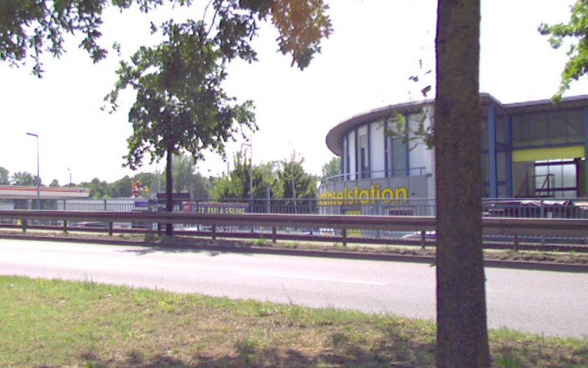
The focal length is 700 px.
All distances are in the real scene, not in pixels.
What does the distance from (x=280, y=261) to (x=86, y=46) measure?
9453 millimetres

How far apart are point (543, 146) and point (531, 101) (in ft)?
5.86

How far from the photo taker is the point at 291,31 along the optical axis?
6545 millimetres

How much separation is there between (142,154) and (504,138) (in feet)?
59.7

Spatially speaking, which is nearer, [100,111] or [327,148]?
[100,111]

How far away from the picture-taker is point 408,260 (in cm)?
1452

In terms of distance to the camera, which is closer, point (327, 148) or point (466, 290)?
point (466, 290)

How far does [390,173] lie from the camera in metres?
31.1

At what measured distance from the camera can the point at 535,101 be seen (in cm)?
2806

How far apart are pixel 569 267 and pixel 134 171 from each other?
1327cm

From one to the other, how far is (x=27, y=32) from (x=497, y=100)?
25260 millimetres

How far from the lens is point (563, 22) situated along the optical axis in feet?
40.5

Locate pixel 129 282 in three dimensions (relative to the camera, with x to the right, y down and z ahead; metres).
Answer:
(-2.79, 1.61, 11.66)

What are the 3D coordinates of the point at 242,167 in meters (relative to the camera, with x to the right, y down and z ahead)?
(-3.43, -1.03, 45.83)

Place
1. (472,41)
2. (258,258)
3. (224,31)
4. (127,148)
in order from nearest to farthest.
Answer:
(472,41)
(224,31)
(258,258)
(127,148)

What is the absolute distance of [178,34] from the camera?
6166mm

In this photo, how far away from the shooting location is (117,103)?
1974 cm

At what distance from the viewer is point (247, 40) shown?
626 cm

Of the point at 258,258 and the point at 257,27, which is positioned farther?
the point at 258,258

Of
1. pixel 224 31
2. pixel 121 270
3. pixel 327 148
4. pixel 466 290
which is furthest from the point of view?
pixel 327 148

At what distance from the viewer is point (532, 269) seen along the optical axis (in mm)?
13005

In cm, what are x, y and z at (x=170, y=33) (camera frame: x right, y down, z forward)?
(-112, -132, 628)

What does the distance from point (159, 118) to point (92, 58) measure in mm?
14631
